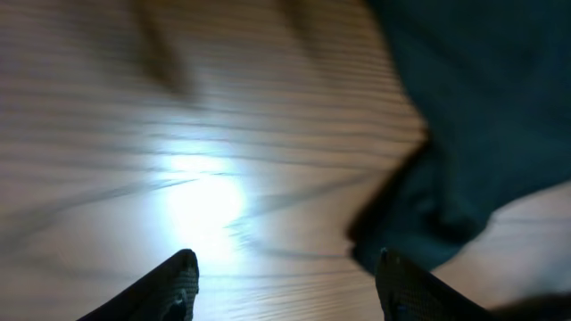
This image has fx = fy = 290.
wrist view, how much up or down to line the jaws with the black fabric at 480,49? (in centimeters)
Answer:
Up 6 centimetres
In the direction the gripper is pointing, how far off is the black fabric at 480,49? (in centimeters)
Answer:
11 centimetres
What's the left-right separation from the fingertips to the black fabric at 480,49? (in centimeters)
Answer:
Right 12 centimetres
